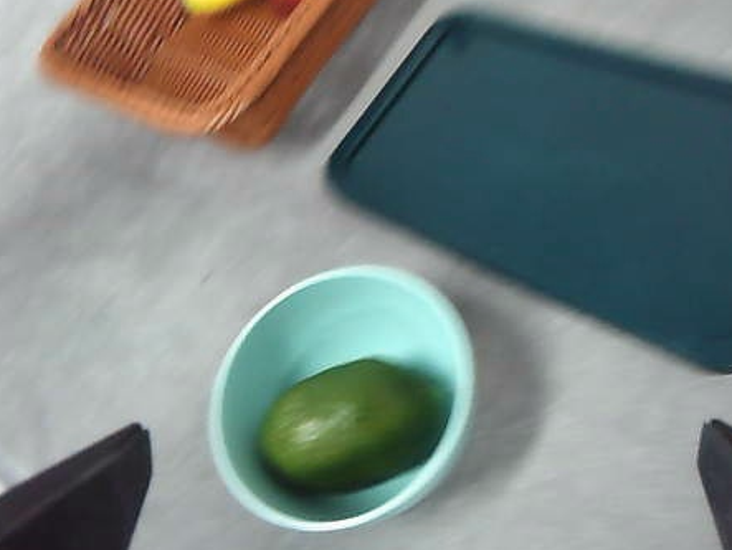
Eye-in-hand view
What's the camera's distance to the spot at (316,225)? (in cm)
Around 44.7 cm.

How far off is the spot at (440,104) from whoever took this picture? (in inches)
Around 17.9 in.

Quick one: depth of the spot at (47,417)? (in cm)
Around 44.9 cm.

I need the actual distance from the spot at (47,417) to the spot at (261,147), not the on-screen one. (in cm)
Around 20.7 cm.

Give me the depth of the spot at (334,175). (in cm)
Around 45.5 cm.

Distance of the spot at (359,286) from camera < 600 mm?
Yep.

